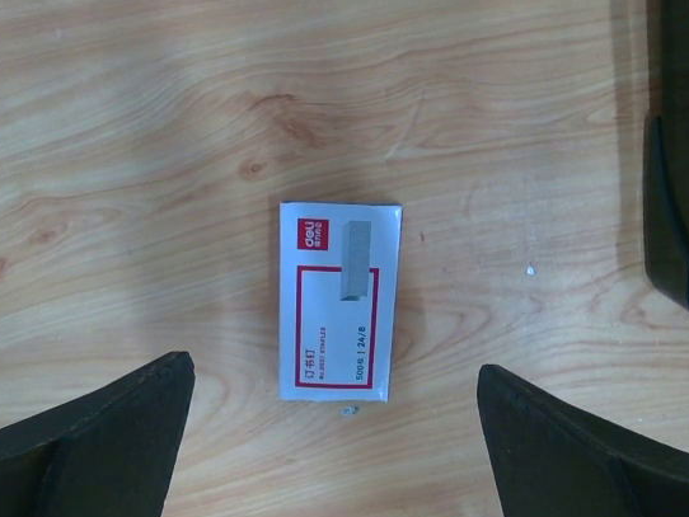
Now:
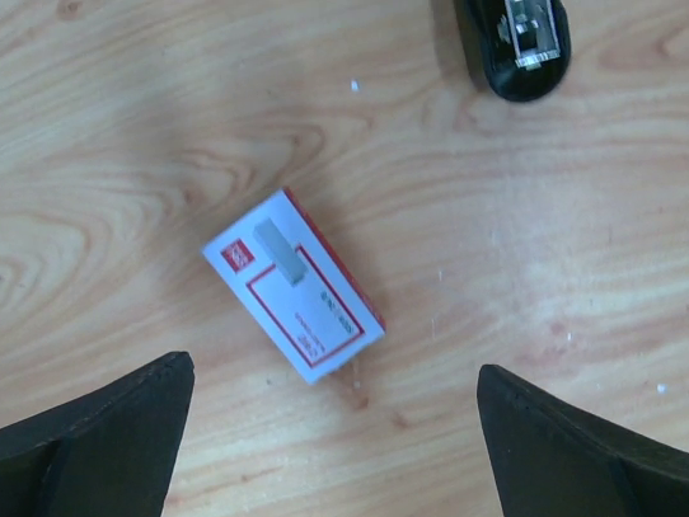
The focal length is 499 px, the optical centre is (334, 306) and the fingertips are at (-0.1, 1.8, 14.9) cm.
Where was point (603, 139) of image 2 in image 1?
out of view
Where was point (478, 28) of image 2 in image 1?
[684, 246]
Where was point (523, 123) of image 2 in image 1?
[688, 320]
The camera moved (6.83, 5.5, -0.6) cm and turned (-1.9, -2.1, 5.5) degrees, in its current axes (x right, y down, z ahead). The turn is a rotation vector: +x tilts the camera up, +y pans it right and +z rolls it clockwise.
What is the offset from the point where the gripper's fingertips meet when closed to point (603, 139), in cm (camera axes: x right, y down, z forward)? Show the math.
In image 1: out of view, so can't triangulate
Estimated depth: about 18.7 cm
Right of the camera: about 10.2 cm
Down from the camera: about -6.4 cm
Offset = (right, down, depth) - fingertips = (10.2, -6.4, 18.7) - (-0.1, 1.8, 14.9) = (10.3, -8.2, 3.8) cm
Between the fingers? no
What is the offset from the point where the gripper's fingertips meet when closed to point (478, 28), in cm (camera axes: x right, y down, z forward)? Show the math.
In image 1: (684, 246)
Lens distortion: small
Without the rotation = (684, 246) rotated by (1.9, 2.1, -5.5) degrees = (706, 192)
Shift in x = 706 - 478 = 228 px
Pixels from centre = 706 - 334 = 372 px
Depth = (focal length * move right - pixels from centre * move ahead) / shift = (499 * 6.83 - 372 * (-0.6)) / 228 = (3408.17 - (-223.2)) / 228 = 3631.37 / 228 = 15.9 cm
Right of the camera: about 4.7 cm
Down from the camera: about -9.0 cm
Offset = (right, down, depth) - fingertips = (4.7, -9.0, 15.9) - (-0.1, 1.8, 14.9) = (4.8, -10.8, 1.0) cm
Between the fingers? no
